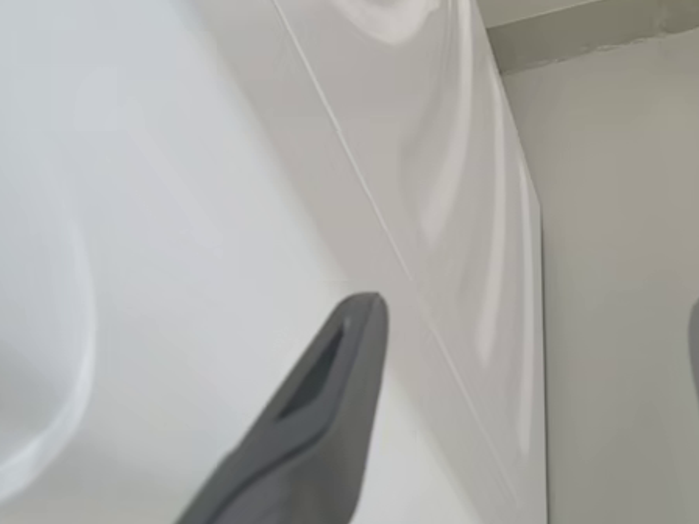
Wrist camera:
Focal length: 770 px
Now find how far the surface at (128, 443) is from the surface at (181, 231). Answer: 5.2 in
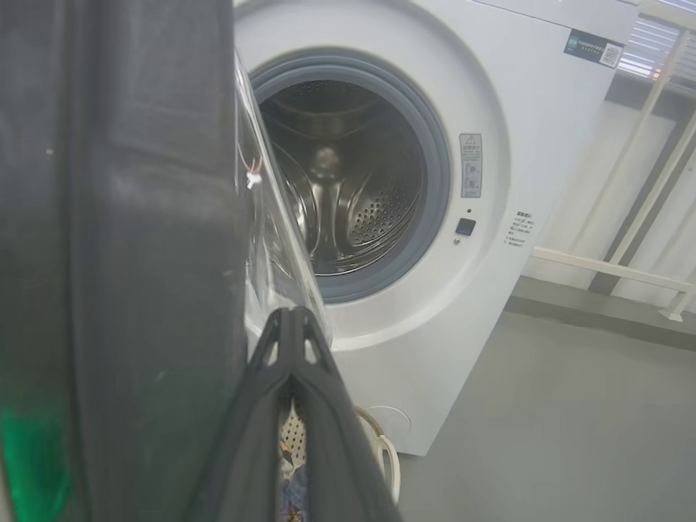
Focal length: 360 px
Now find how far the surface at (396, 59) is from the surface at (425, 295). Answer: 12.5 in
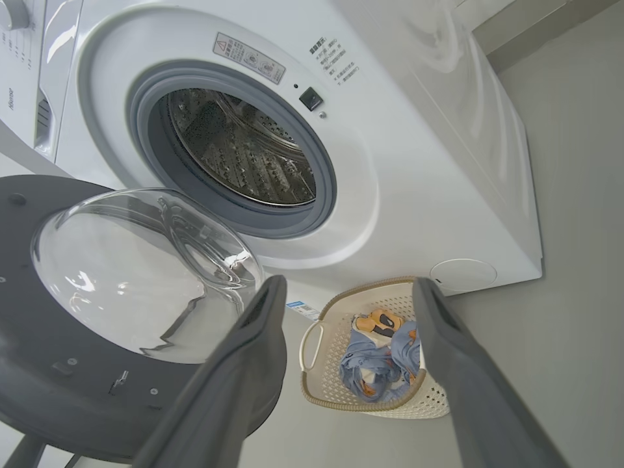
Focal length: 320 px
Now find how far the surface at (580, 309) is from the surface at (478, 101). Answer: 14.0 in
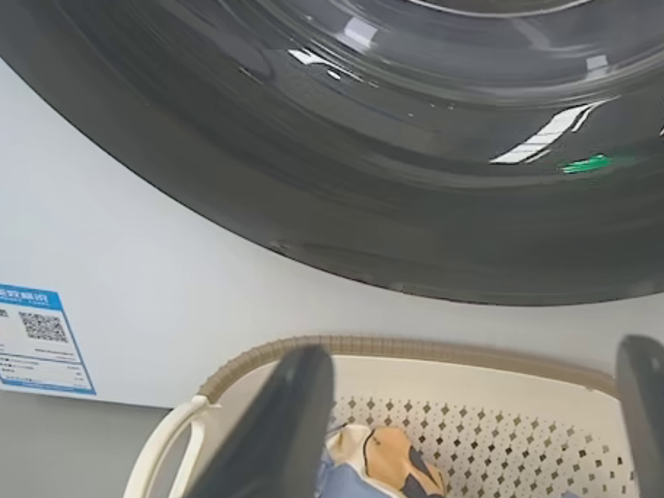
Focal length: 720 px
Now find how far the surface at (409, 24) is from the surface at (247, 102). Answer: 3.3 in
